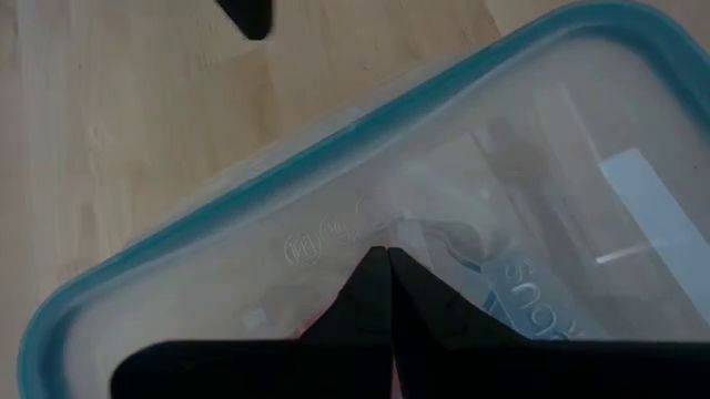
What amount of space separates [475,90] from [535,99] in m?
0.027

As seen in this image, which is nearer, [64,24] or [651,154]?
[651,154]

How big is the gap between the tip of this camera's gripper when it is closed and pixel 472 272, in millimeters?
59

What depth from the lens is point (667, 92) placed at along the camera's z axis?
0.507 ft

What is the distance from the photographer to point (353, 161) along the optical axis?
170 millimetres

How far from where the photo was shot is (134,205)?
0.592ft

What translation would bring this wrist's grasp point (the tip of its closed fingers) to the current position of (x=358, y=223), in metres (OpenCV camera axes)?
(-0.010, -0.010, 0.053)

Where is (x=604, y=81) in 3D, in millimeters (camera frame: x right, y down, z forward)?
(111, -55, 160)

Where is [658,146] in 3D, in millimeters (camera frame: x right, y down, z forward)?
(129, -24, 152)

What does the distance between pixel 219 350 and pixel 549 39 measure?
19.0 cm

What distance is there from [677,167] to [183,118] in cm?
22.7

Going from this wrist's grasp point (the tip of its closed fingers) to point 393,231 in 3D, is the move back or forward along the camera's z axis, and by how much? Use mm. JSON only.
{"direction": "forward", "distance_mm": 51}

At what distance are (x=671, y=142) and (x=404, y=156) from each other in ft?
0.373

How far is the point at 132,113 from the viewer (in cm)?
18.6

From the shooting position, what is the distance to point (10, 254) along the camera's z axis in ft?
0.623

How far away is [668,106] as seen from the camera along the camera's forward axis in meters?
0.154

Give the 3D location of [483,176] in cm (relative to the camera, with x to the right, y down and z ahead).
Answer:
(5.6, -1.1, 16.1)

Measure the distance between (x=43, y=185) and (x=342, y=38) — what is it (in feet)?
0.580

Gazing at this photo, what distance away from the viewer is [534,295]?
0.147 m

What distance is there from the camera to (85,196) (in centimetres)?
18.5

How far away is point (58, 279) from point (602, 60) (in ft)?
0.938

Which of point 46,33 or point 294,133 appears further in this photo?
point 46,33

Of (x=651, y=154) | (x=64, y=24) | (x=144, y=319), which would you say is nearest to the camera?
(x=651, y=154)

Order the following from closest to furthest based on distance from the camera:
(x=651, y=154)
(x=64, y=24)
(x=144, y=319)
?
(x=651, y=154)
(x=144, y=319)
(x=64, y=24)

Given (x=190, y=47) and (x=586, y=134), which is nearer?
(x=586, y=134)

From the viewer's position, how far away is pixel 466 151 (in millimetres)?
164

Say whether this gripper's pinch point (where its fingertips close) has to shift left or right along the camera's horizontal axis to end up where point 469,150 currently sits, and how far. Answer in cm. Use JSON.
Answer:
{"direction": "right", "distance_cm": 4.1}
